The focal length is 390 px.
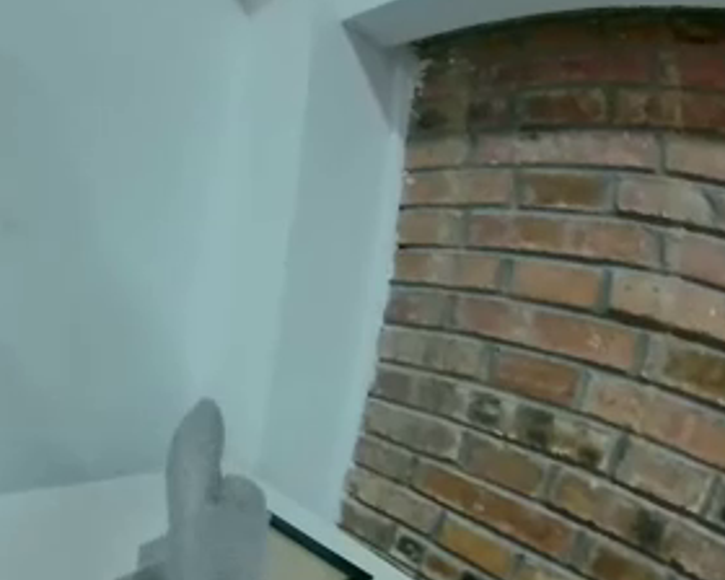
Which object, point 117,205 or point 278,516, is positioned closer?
point 278,516

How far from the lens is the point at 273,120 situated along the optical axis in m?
0.557

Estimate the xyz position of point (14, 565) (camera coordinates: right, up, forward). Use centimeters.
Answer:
(-25.5, -20.2, 16.3)

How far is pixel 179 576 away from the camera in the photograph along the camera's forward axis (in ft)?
0.258

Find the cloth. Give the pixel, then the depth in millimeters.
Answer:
(198, 501), 97 millimeters

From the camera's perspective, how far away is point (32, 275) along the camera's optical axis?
0.361m

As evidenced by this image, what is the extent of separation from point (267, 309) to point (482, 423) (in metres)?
0.323

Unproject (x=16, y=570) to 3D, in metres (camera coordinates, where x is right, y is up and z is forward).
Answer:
(-0.248, -0.202, 0.159)

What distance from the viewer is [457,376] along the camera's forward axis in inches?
22.38

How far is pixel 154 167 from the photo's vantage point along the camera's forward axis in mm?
498

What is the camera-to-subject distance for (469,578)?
478 millimetres

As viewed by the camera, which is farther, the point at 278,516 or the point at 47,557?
the point at 278,516

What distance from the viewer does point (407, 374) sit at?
2.003 feet

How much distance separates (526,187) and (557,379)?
0.800 ft

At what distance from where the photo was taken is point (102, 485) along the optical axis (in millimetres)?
329

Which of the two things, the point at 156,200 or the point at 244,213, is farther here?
the point at 244,213

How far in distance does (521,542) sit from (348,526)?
0.940ft

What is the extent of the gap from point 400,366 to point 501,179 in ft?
0.977
